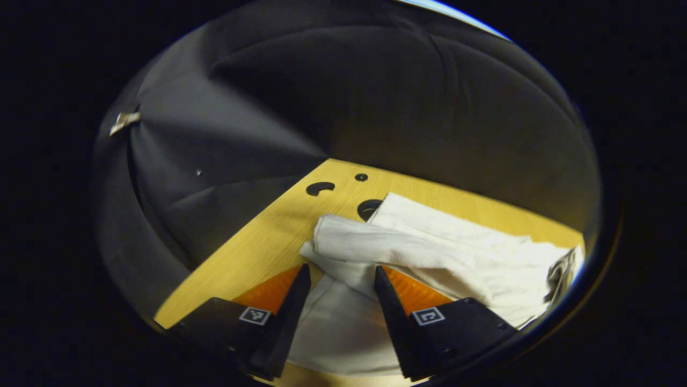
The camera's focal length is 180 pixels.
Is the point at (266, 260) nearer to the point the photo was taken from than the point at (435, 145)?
Yes.

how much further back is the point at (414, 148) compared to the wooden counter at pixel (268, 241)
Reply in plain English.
Around 8.5 centimeters, I think.

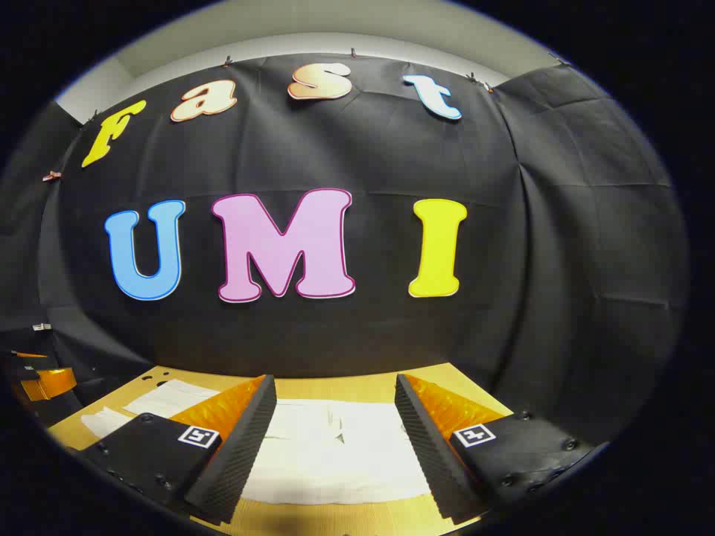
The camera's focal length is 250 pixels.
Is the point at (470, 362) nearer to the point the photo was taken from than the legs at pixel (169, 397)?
No.

